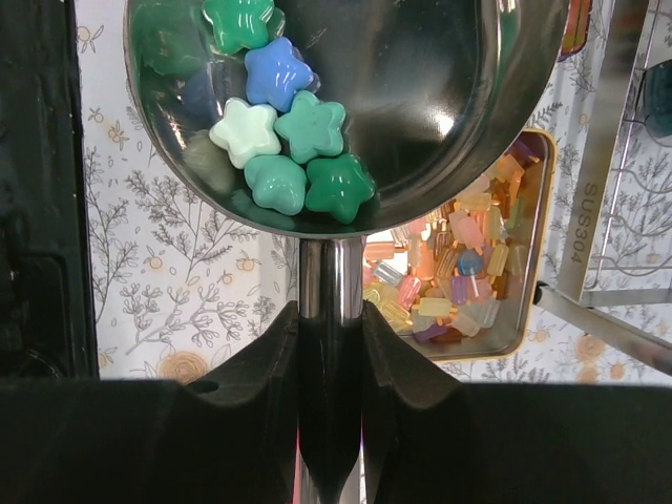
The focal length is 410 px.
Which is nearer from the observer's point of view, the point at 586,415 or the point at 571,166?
the point at 586,415

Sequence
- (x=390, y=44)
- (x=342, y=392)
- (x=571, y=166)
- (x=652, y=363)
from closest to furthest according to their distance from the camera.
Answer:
1. (x=342, y=392)
2. (x=390, y=44)
3. (x=652, y=363)
4. (x=571, y=166)

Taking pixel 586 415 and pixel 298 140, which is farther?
pixel 298 140

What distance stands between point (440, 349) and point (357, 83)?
0.263 m

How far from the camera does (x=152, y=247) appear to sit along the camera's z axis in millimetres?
311

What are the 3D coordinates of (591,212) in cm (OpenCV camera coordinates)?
(19.9, -3.4, 31.8)

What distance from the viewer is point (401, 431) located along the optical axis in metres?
0.059

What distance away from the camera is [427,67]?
0.139 meters

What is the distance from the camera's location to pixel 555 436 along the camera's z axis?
0.102 ft

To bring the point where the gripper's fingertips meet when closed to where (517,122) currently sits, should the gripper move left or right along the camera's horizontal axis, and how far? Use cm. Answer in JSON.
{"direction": "right", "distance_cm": 5.8}

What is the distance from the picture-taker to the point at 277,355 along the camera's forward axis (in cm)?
9.3

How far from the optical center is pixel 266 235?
12.84 inches

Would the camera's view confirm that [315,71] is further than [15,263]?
No

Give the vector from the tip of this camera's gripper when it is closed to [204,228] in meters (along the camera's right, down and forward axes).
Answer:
(-0.100, -0.041, 0.166)

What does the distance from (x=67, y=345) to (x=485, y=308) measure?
0.346 meters

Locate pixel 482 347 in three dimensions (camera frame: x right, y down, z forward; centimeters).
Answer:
(12.7, 7.9, 35.9)

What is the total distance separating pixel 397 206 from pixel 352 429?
69mm

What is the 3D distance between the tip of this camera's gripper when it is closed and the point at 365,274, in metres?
0.193

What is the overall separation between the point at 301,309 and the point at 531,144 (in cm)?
26.8

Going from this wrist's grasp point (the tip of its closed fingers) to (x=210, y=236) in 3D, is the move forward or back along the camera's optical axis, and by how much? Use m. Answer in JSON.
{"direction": "forward", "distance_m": 0.168}

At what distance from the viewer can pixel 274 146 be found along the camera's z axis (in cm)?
12.6

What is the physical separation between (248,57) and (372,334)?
0.094 meters

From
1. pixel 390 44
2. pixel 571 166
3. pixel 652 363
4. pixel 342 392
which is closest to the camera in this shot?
pixel 342 392

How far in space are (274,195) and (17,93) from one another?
0.255 metres

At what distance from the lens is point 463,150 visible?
0.137 meters

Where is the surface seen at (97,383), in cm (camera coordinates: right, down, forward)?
(-2.0, 1.1, 3.4)

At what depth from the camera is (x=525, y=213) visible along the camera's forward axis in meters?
0.335
